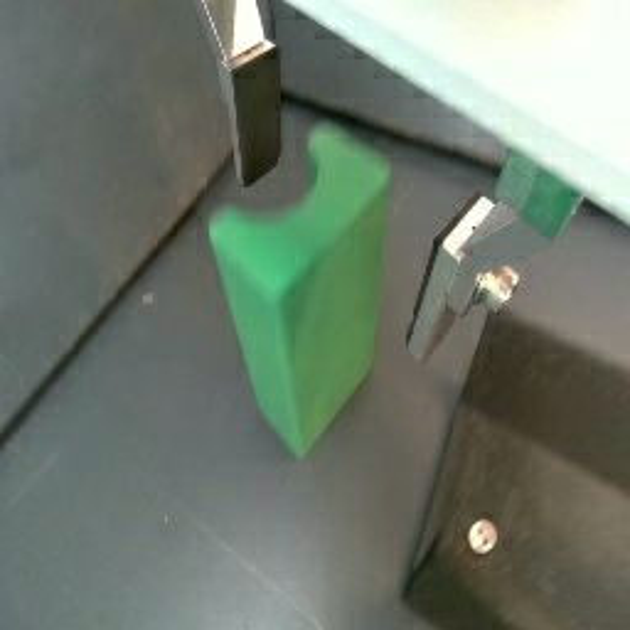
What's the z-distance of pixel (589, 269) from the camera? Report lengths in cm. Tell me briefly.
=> Around 23.7 centimeters.
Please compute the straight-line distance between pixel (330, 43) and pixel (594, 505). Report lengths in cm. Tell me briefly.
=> The distance is about 29.9 centimeters.
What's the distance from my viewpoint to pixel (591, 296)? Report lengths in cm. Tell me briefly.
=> That's 22.8 centimeters.
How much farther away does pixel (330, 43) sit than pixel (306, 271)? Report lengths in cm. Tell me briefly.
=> 19.7 centimeters, approximately.
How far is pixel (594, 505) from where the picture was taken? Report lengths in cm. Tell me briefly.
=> I'd estimate 16.9 centimeters.
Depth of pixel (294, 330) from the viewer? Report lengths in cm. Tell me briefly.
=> It's about 13.2 centimeters away.
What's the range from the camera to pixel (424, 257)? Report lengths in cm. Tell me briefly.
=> Depth: 25.2 centimeters.
